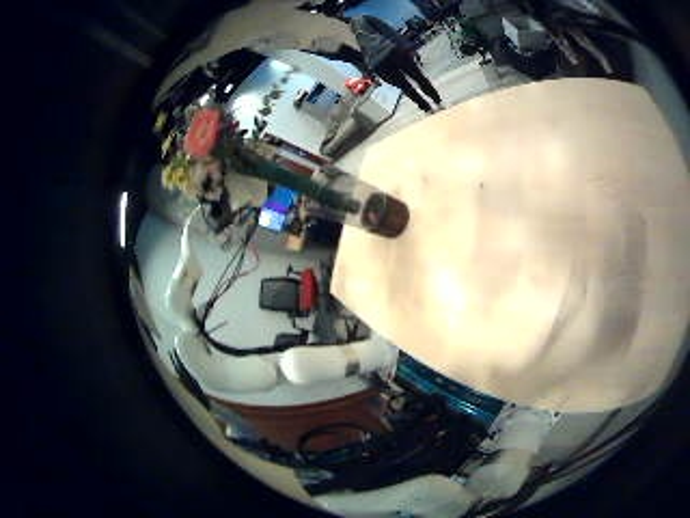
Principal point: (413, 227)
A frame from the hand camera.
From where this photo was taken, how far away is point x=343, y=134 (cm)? It's roughly 276.9 centimeters from the lens.
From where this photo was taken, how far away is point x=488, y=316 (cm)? It's roughly 25.7 centimeters from the lens.
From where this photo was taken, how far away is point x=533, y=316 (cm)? It's roughly 20.7 centimeters from the lens.
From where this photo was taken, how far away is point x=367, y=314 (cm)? It's roughly 46.9 centimeters from the lens.
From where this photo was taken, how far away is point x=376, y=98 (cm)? It's roughly 212.7 centimeters from the lens.
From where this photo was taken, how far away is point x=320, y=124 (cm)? It's roughly 341.6 centimeters from the lens.
